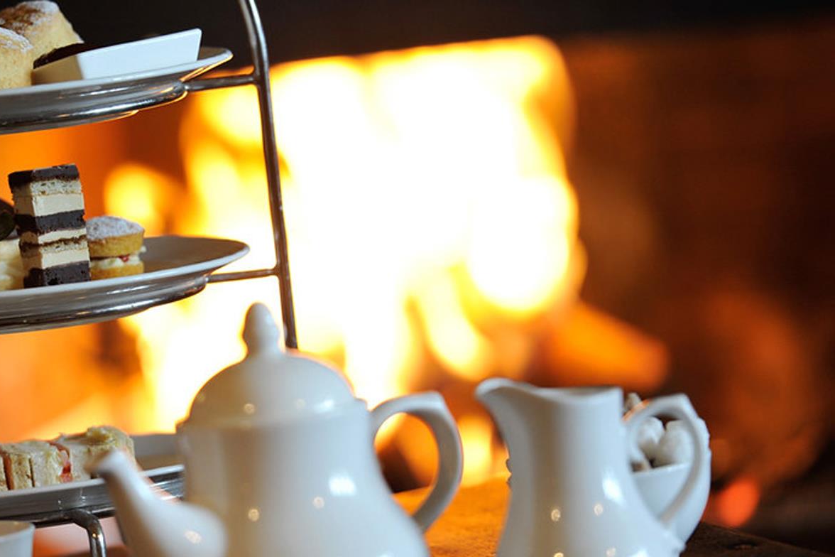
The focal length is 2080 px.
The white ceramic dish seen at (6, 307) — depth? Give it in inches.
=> It's about 38.8 inches away.
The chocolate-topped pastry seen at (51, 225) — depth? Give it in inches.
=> It's about 40.6 inches away.
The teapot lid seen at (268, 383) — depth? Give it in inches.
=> It's about 31.1 inches away.
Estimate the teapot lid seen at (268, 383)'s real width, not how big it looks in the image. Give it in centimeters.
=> 5.6 centimeters, roughly.
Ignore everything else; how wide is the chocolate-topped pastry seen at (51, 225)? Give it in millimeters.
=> 32 millimeters, roughly.
